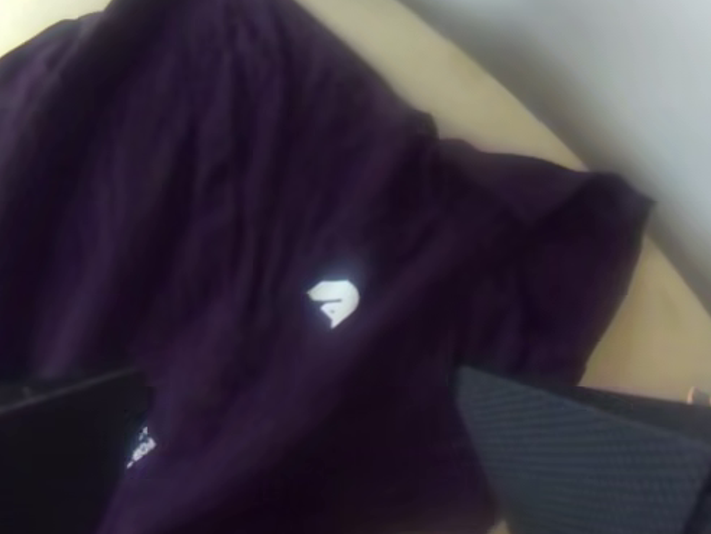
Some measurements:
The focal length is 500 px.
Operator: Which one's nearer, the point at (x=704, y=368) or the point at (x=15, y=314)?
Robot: the point at (x=15, y=314)
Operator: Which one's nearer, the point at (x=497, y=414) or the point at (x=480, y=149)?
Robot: the point at (x=497, y=414)
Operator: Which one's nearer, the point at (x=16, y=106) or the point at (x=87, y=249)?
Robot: the point at (x=87, y=249)
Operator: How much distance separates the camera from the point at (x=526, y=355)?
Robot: 0.337 meters
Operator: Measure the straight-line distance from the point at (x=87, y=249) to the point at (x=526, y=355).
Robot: 0.325 meters
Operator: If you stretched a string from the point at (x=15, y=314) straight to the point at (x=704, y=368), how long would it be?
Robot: 0.576 meters
